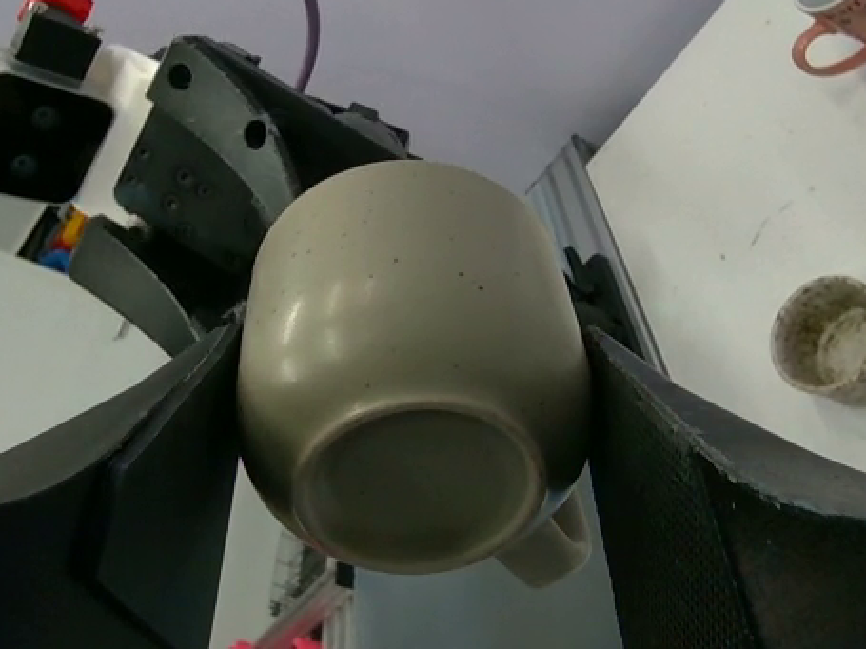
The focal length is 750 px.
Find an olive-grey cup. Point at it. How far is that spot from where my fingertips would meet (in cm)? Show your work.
Where the fingertips would meet: at (411, 313), depth ≈ 14.9 cm
Olive-grey cup: at (404, 364), depth ≈ 10.8 cm
Ahead = object depth - fingertip depth = 10.8 - 14.9 = -4.1 cm
Right of the fingertips ≈ -0.1 cm
Down from the fingertips ≈ 0.2 cm
Total distance = √(ahead² + right² + down²) = √((-4.1)² + (-0.1)² + 0.2²) = 4.1 cm
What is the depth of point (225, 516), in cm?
12.0
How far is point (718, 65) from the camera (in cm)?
69.2
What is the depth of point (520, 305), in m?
0.118
